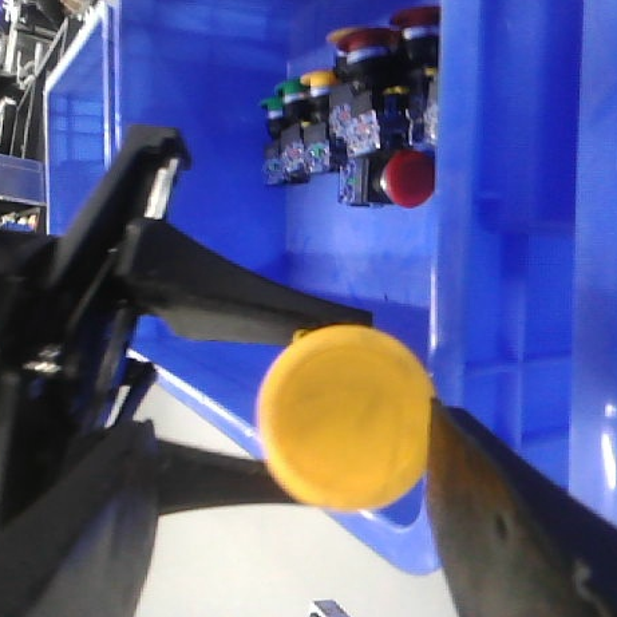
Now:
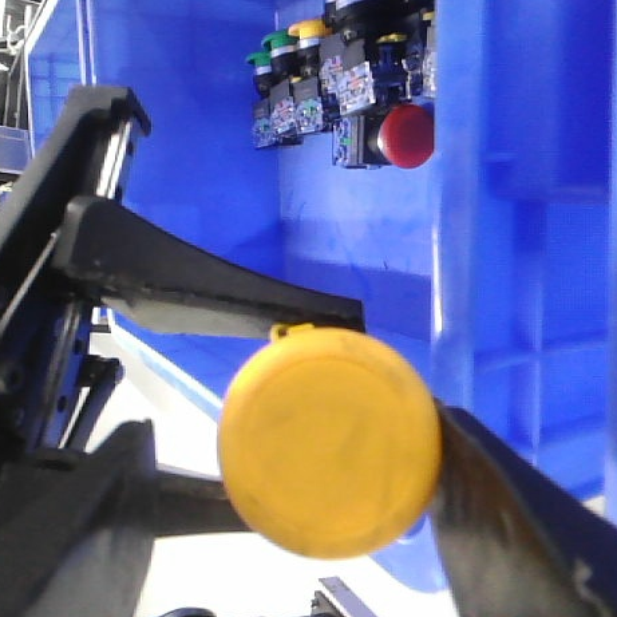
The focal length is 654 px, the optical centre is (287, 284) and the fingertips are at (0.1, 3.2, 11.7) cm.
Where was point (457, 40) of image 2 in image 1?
[456, 96]
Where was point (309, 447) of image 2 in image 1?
[330, 416]
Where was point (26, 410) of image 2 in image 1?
[80, 399]
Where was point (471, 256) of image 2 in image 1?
[465, 278]
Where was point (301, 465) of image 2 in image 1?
[323, 429]
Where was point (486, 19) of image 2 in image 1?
[481, 79]
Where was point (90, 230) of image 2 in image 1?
[147, 245]
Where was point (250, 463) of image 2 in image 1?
[286, 431]
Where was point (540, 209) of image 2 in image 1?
[523, 241]
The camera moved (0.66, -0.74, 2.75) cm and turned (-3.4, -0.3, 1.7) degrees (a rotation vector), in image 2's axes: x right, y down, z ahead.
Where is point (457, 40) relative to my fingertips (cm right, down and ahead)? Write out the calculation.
Match in image 1: (456, 96)
Lens distortion: small
Without the rotation = (456, 96) rotated by (3.4, 0.3, -1.7) degrees = (457, 48)
Disparity in y = 48 - 40 = 8 px, too small to triangulate
Estimated depth ≈ 15.3 cm
Right of the camera = (x - centre x) × depth / focal length = (457 - 287) × 15.3 / 654 = 4.0 cm
Down from the camera = (y - centre y) × depth / focal length = (40 - 284) × 15.3 / 654 = -5.7 cm
From the fingertips = (right, down, depth) - fingertips = (4.0, -5.7, 15.3) - (0.1, 3.2, 11.7) = (3.9, -8.9, 3.6) cm
Is that point where the fingertips would close? no
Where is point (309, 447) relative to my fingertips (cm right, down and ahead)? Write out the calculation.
Match in image 1: (330, 416)
Lens distortion: small
Without the rotation = (330, 416) rotated by (3.4, 0.3, -1.7) degrees = (336, 375)
Disparity in y = 375 - 447 = -72 px
Pixels from centre = 375 - 284 = 91 px
Depth = (focal length × move down - pixels from centre × move ahead) / disparity = (654 × (-0.74) - 91 × 2.75) / (-72) = (-483.96 - 250.25) / (-72) = -734.21 / (-72) = 10.2 cm
Right of the camera = (x - centre x) × depth / focal length = (309 - 287) × 10.2 / 654 = 0.3 cm
Down from the camera = (y - centre y) × depth / focal length = (447 - 284) × 10.2 / 654 = 2.5 cm
From the fingertips = (right, down, depth) - fingertips = (0.3, 2.5, 10.2) - (0.1, 3.2, 11.7) = (0.2, -0.7, -1.5) cm
Is that point where the fingertips would close? maybe
